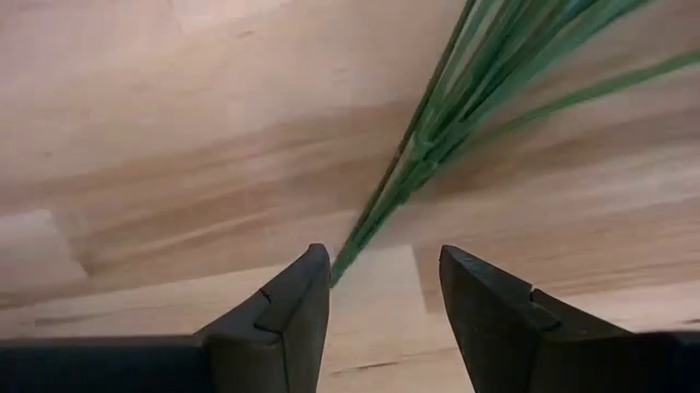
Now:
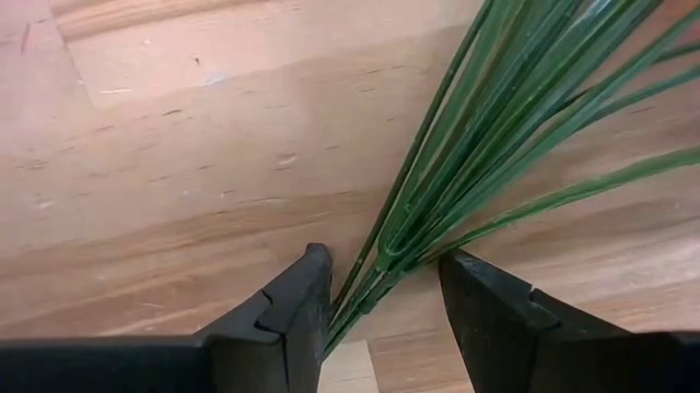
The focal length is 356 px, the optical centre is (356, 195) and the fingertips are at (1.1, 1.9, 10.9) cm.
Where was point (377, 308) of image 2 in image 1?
[413, 201]
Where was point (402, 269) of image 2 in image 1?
[435, 161]
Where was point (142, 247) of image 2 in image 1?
[223, 158]
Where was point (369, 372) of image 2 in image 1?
[414, 277]
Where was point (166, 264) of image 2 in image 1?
[243, 173]
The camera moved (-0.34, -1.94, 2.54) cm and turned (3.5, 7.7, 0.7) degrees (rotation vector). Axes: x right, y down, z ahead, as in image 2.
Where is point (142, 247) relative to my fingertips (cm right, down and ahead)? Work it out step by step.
In image 1: (223, 158)
Lens distortion: small
With the camera's turn undone = (223, 158) rotated by (-3.5, -7.7, -0.7) degrees = (166, 180)
Disparity in y = 180 - 247 = -67 px
Pixels from centre = 180 - 195 = -15 px
Depth = (focal length * move down - pixels from centre * move ahead) / disparity = (356 * (-1.94) - (-15) * 2.54) / (-67) = (-690.64 - (-38.1)) / (-67) = -652.54 / (-67) = 9.7 cm
Right of the camera = (x - centre x) * depth / focal length = (142 - 356) * 9.7 / 356 = -5.8 cm
Down from the camera = (y - centre y) * depth / focal length = (247 - 195) * 9.7 / 356 = 1.4 cm
Offset = (right, down, depth) - fingertips = (-5.8, 1.4, 9.7) - (1.1, 1.9, 10.9) = (-6.9, -0.5, -1.2) cm
Would the fingertips close on that exact spot? no
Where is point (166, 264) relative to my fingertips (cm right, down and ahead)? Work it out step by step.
In image 1: (243, 173)
Lens distortion: small
With the camera's turn undone = (243, 173) rotated by (-3.5, -7.7, -0.7) degrees = (188, 196)
Disparity in y = 196 - 264 = -68 px
Pixels from centre = 196 - 195 = 1 px
Depth = (focal length * move down - pixels from centre * move ahead) / disparity = (356 * (-1.94) - 1 * 2.54) / (-68) = (-690.64 - 2.54) / (-68) = -693.18 / (-68) = 10.2 cm
Right of the camera = (x - centre x) * depth / focal length = (166 - 356) * 10.2 / 356 = -5.4 cm
Down from the camera = (y - centre y) * depth / focal length = (264 - 195) * 10.2 / 356 = 2.0 cm
Offset = (right, down, depth) - fingertips = (-5.4, 2.0, 10.2) - (1.1, 1.9, 10.9) = (-6.5, 0.1, -0.7) cm
Would the fingertips close on that exact spot? no
